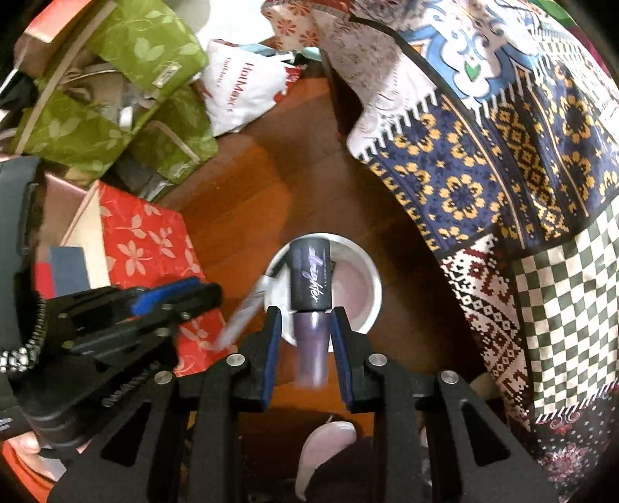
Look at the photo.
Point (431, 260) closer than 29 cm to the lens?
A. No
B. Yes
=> A
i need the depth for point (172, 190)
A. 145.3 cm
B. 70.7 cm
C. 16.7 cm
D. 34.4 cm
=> B
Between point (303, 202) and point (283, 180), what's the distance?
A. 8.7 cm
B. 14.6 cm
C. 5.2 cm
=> A
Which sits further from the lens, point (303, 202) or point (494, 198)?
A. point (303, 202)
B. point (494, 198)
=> A
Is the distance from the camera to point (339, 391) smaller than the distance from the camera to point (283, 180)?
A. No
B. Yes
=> B
